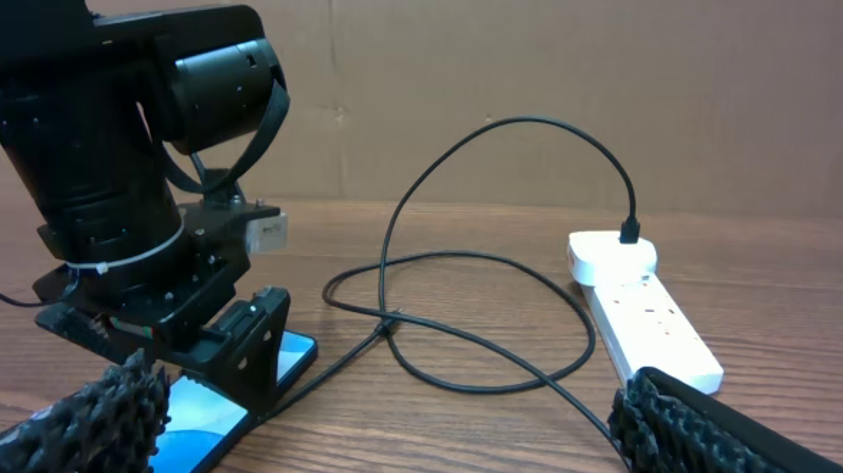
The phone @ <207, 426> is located 25.8 cm from the end effector's fingertips.
